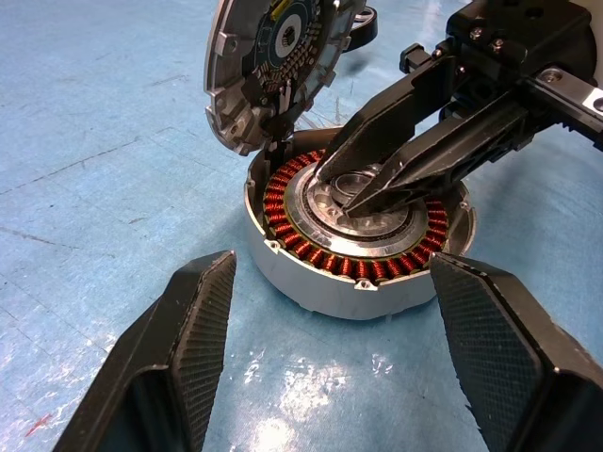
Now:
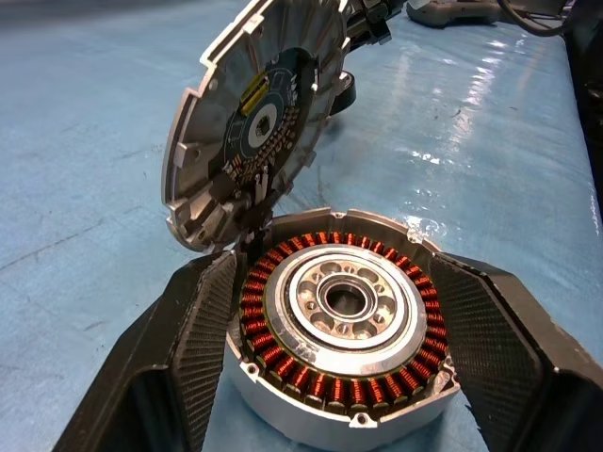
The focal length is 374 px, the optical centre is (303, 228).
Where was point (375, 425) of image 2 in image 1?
[375, 288]
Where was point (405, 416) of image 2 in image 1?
[401, 283]
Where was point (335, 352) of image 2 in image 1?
[345, 239]
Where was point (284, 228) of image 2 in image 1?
[303, 142]
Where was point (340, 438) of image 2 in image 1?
[347, 302]
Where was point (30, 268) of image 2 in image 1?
[79, 174]
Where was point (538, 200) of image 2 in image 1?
[550, 138]
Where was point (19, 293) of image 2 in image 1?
[71, 192]
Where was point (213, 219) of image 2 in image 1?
[243, 118]
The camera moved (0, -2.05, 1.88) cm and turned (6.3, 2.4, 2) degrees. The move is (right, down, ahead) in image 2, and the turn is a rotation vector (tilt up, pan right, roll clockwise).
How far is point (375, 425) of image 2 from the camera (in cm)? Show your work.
Same point in image 1: (375, 288)
Lens distortion: small
With the camera's turn undone = (375, 288) rotated by (-6.3, -2.4, -2) degrees = (363, 328)
Disparity in y = 328 - 425 = -97 px
Pixels from centre = 328 - 228 = 100 px
Depth = (focal length · move down - pixels from centre · move ahead) / disparity = (374 · (-2.05) - 100 · 1.88) / (-97) = (-766.7 - 188) / (-97) = -954.7 / (-97) = 9.8 cm
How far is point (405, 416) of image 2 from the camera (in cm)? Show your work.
Same point in image 1: (401, 283)
Lens distortion: small
With the camera's turn undone = (401, 283) rotated by (-6.3, -2.4, -2) degrees = (389, 322)
Disparity in y = 322 - 416 = -94 px
Pixels from centre = 322 - 228 = 94 px
Depth = (focal length · move down - pixels from centre · move ahead) / disparity = (374 · (-2.05) - 94 · 1.88) / (-94) = (-766.7 - 176.72) / (-94) = -943.42 / (-94) = 10.0 cm
